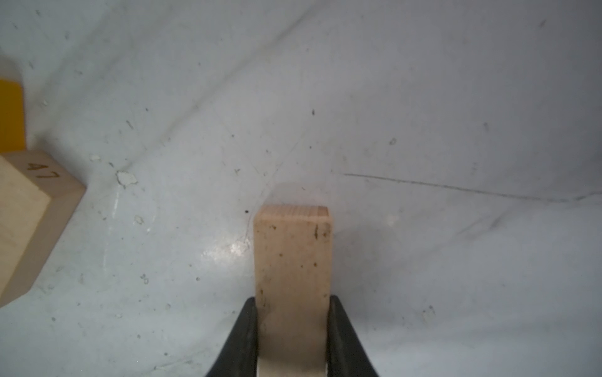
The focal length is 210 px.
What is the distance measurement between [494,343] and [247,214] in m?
0.12

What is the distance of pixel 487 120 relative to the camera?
0.07m

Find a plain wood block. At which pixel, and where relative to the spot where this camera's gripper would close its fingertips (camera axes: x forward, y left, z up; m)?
[292, 254], offset (-0.020, 0.001, 0.029)

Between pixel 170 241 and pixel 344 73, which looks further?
pixel 170 241

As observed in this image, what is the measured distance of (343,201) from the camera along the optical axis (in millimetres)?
86

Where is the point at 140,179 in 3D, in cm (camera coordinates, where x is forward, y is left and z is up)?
(9.1, 6.6, 0.4)

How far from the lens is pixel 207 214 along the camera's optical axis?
0.09m

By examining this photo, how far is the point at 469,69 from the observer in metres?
0.07

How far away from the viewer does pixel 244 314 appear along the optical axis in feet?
0.27

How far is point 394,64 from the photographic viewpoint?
74 mm

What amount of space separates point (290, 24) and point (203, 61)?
3.4 cm

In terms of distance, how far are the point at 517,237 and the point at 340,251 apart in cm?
7.0

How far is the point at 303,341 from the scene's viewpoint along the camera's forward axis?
0.08 metres

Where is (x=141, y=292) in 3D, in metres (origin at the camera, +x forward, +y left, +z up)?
(0.104, 0.075, -0.048)

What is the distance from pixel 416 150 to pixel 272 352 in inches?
3.55

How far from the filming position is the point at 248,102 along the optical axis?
0.08 m
